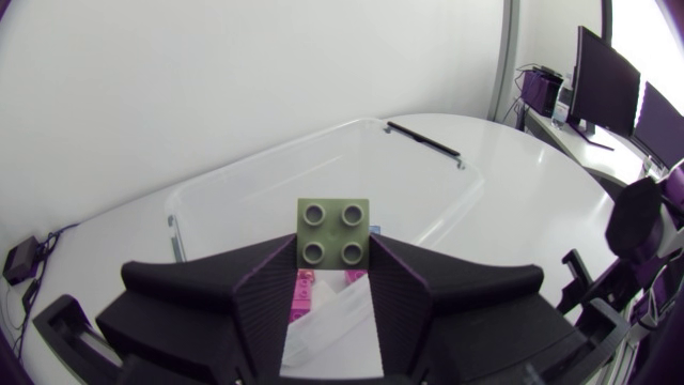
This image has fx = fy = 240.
Between the spot at (290, 190) and the spot at (326, 83), what's closest to the camera?
Answer:
spot at (290, 190)
Compute the depth difference, the spot at (337, 119) minus the spot at (138, 149). Measure in inches. A rough figure will do. Number only.
Answer:
11
Between the spot at (138, 149) and the spot at (445, 57), how far is it (inches)? A rough figure will do. Number only.
Answer:
42
ok so the spot at (353, 62) and the spot at (445, 57), which one is further away from the camera in this shot
Answer:
spot at (445, 57)
